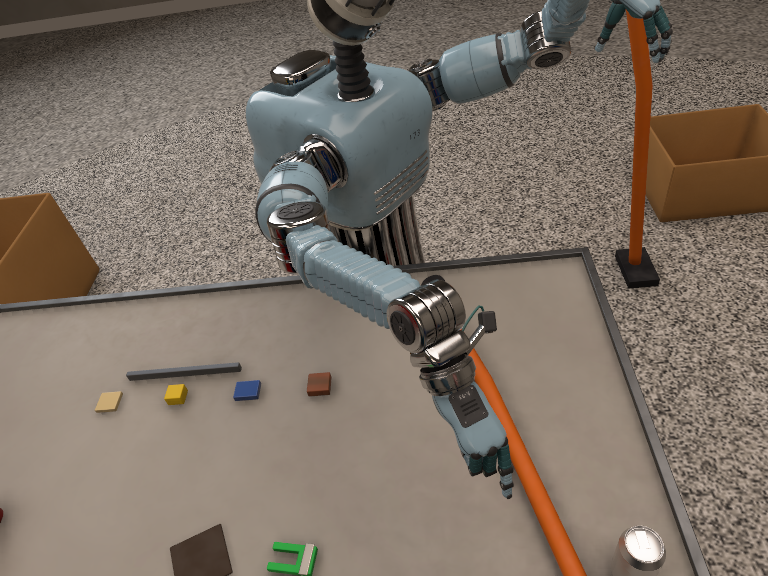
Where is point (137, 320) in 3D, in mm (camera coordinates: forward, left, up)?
(1391, 589, -78)

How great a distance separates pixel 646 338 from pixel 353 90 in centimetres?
158.4

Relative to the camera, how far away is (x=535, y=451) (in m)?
1.02

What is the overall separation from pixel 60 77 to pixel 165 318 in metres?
4.54

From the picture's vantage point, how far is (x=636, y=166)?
81.01 inches

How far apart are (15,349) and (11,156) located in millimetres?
3274

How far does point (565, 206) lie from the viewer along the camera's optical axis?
2.81 meters

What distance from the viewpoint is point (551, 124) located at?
3.35 m

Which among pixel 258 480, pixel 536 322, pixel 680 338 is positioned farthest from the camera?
pixel 680 338

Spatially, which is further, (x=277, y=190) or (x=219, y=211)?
(x=219, y=211)

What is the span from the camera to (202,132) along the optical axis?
3.86 metres

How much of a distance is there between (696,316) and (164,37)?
4.96 m

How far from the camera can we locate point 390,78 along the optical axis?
1.22 metres

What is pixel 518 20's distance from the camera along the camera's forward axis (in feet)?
14.57

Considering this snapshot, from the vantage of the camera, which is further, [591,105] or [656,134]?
[591,105]

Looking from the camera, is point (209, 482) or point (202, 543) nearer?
point (202, 543)

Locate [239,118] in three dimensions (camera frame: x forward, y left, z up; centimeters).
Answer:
(392.6, 97.4, 114.3)

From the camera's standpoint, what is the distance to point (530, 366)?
3.753ft

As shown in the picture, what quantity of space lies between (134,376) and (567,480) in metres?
0.89

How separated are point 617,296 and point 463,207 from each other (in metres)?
0.89

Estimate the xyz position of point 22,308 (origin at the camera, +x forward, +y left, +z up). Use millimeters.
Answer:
(1468, 911, -52)

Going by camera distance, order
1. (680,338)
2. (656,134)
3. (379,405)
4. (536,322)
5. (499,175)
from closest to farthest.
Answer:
(379,405), (536,322), (680,338), (656,134), (499,175)

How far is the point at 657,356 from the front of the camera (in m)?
2.14
